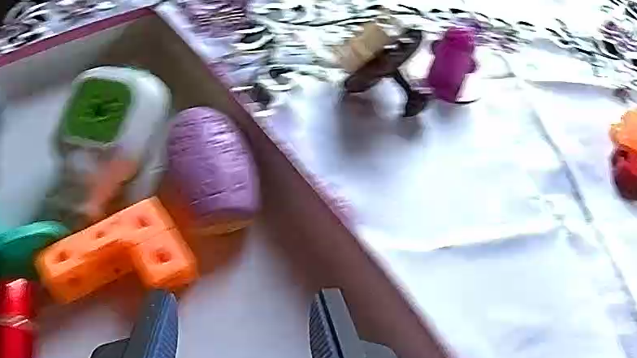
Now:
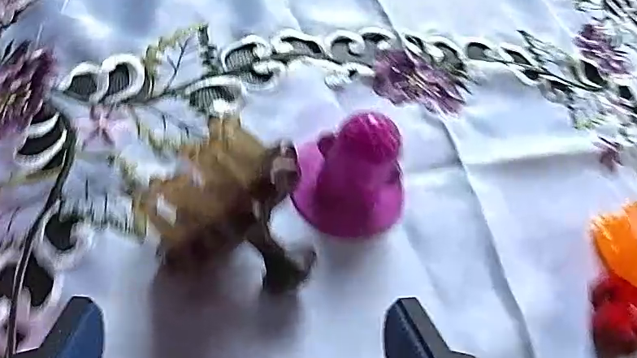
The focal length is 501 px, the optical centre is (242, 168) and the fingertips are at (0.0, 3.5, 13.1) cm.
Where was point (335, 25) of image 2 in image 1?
[431, 2]
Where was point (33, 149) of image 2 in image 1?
[247, 40]
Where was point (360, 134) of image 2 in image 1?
[456, 35]
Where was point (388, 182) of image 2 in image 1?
[472, 69]
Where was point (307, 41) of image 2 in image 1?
[413, 8]
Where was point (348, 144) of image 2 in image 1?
[448, 42]
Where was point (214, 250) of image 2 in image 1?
[371, 84]
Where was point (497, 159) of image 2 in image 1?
[541, 80]
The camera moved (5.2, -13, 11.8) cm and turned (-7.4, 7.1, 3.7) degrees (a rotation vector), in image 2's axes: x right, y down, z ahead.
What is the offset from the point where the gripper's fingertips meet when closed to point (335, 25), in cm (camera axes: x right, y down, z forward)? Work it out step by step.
Match in image 1: (431, 2)
Lens distortion: too large to triangulate
Depth by eye ≈ 30.0 cm
Right of the camera ≈ 5.8 cm
Down from the camera ≈ -9.0 cm
Offset = (right, down, depth) - fingertips = (5.8, -9.0, 30.0) - (0.0, 3.5, 13.1) = (5.8, -12.5, 16.9) cm
Between the fingers? no
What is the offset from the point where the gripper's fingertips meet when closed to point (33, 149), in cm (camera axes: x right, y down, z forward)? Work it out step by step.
Match in image 1: (247, 40)
Lens distortion: noticeable, but triangulation still works here
Without the rotation = (247, 40) rotated by (7.4, -7.1, -3.7) degrees = (173, -31)
Shift in y = -31 - 149 = -180 px
Pixels from centre = -31 - 168 = -199 px
Depth = (focal length × move down - pixels from centre × move ahead) / shift = (501 × (-13) - (-199) × 11.8) / (-180) = (-6513 - (-2348.2)) / (-180) = -4164.8 / (-180) = 23.1 cm
Right of the camera ≈ -10.3 cm
Down from the camera ≈ -0.9 cm
Offset = (right, down, depth) - fingertips = (-10.3, -0.9, 23.1) - (0.0, 3.5, 13.1) = (-10.3, -4.4, 10.0) cm
Between the fingers? no
